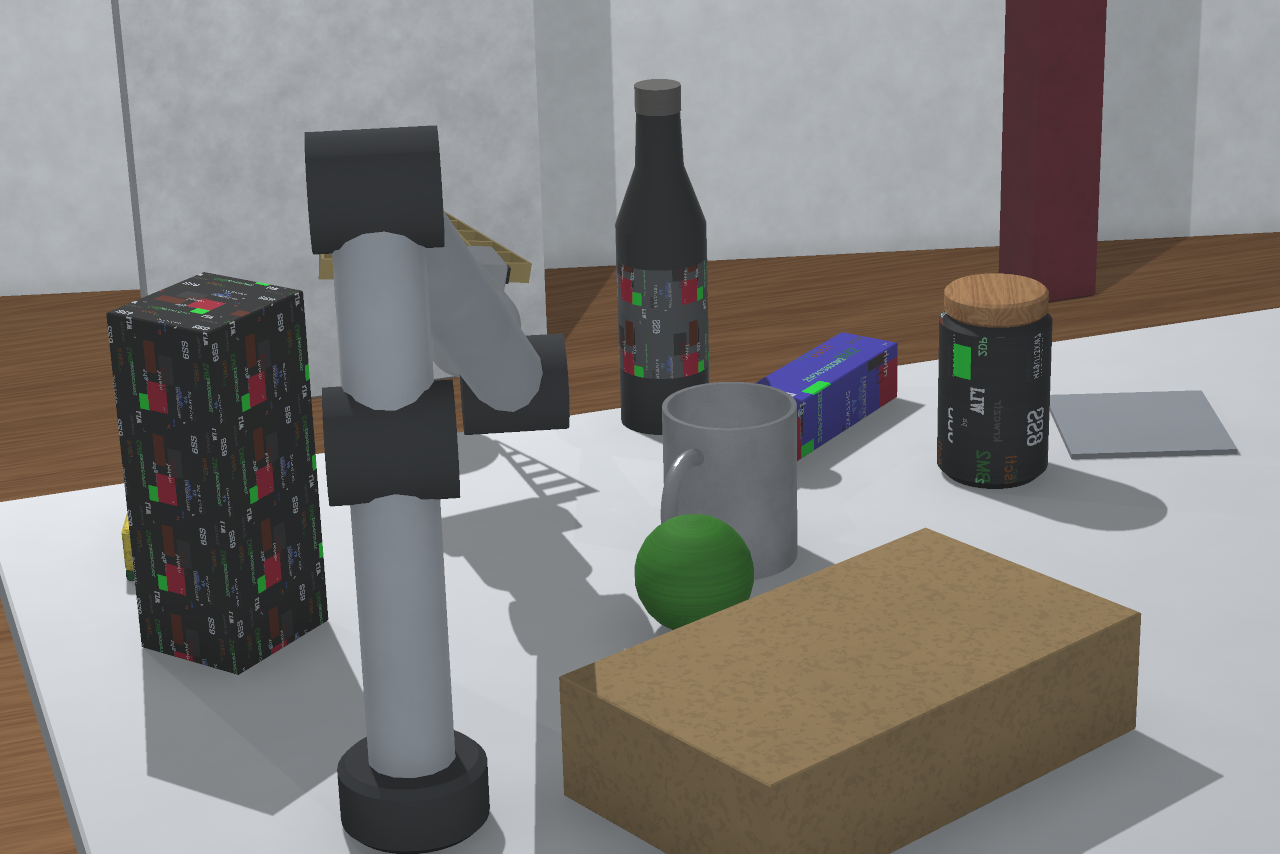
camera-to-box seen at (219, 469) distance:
138 centimetres.
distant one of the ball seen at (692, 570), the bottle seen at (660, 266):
The bottle.
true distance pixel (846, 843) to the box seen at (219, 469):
40 centimetres.
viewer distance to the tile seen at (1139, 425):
172 centimetres.
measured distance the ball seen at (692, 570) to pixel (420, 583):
25 centimetres.
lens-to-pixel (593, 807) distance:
127 centimetres.
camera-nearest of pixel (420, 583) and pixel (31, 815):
Pixel (420, 583).
